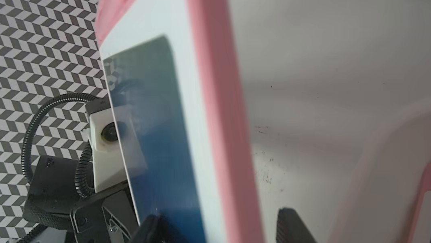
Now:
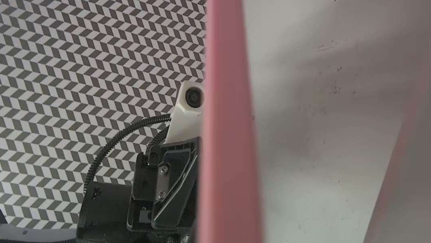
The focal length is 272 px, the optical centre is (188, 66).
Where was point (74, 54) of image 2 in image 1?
[14, 63]
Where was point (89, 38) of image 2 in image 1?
[32, 45]
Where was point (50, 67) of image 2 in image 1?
out of view
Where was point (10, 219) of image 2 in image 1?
out of view
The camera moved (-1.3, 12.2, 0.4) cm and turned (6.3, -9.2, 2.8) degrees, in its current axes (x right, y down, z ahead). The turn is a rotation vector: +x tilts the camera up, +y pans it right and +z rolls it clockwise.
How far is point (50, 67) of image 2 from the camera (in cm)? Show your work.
Same point in image 1: out of view, so can't triangulate
Depth ≈ 73.3 cm
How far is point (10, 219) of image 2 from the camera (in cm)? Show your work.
Same point in image 1: out of view, so can't triangulate
Depth ≈ 66.3 cm
